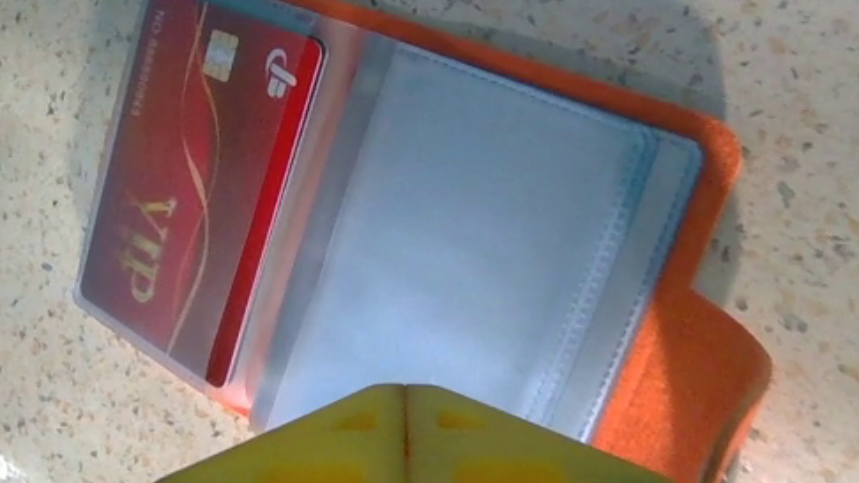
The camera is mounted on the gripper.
Prompt: Give the true size of the red credit card along its longest axis. [millimetres] Just the number.
Response: 84

